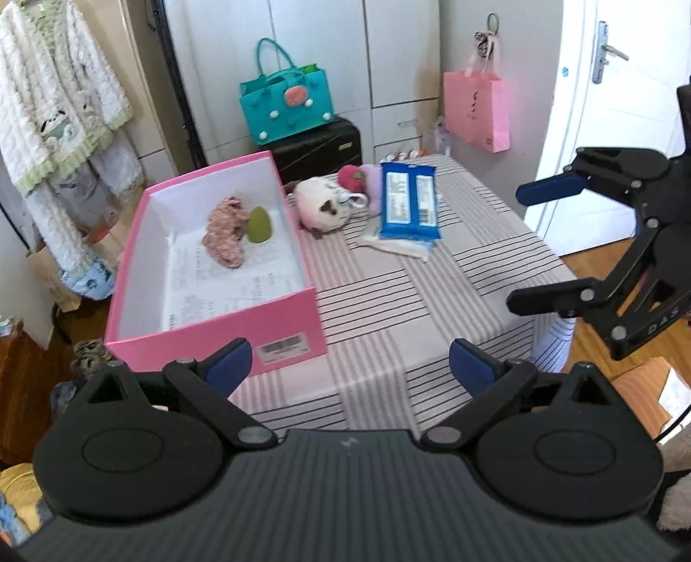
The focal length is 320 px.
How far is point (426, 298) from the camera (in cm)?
36.0
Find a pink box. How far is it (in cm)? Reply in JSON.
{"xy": [176, 305], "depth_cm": 37.1}
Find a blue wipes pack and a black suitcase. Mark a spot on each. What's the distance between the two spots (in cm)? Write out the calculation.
Blue wipes pack: at (409, 190), depth ≈ 42.7 cm
Black suitcase: at (320, 151), depth ≈ 100.7 cm
Difference in the image plane ≈ 32.4 cm
Depth difference = 100.7 - 42.7 = 58.0 cm
Distance = √(difference in the image plane² + depth difference²) = √(32.4² + 58.0²) = 66.4 cm
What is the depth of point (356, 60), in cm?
102.7
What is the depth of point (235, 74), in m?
0.909
